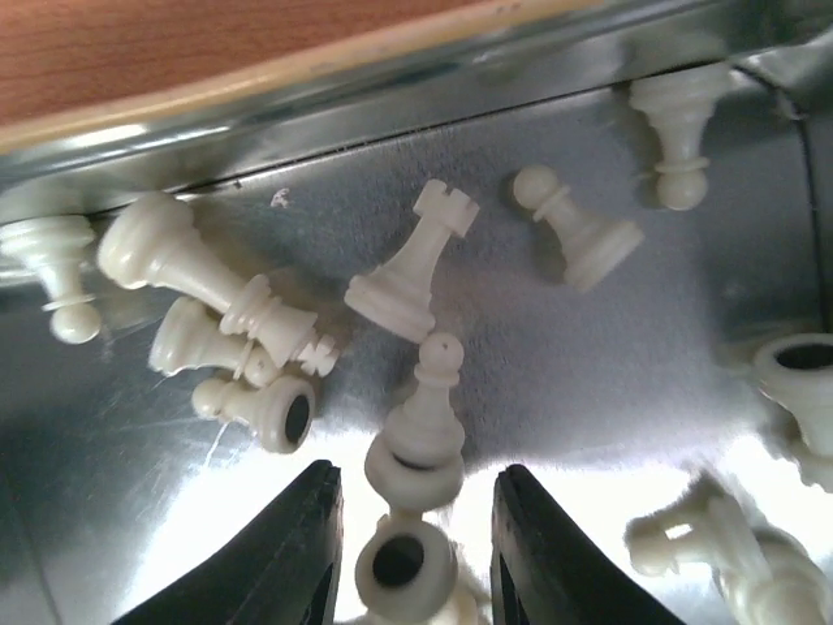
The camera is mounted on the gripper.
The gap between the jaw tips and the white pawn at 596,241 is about 2 inches.
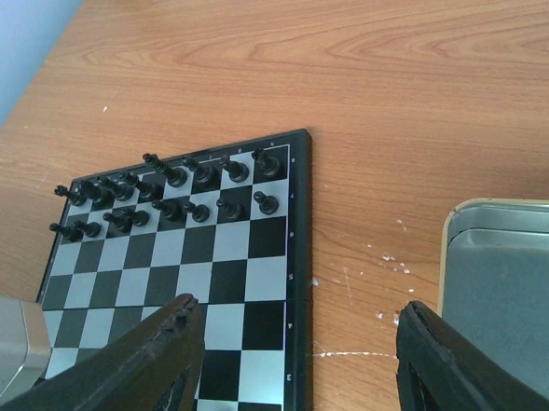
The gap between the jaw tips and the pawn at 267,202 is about 8 inches.
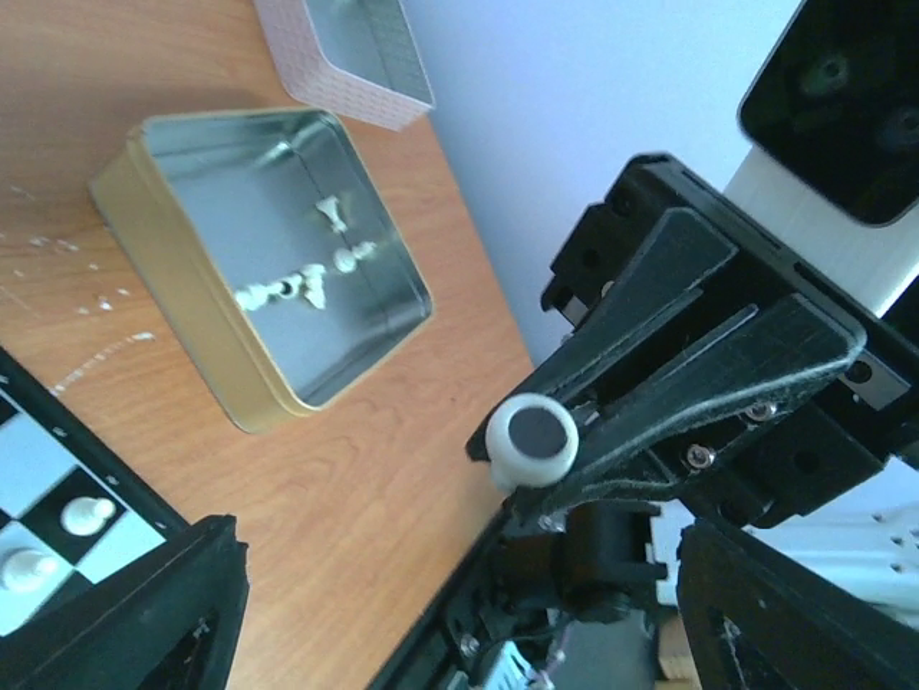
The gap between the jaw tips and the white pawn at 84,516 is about 9 inches.
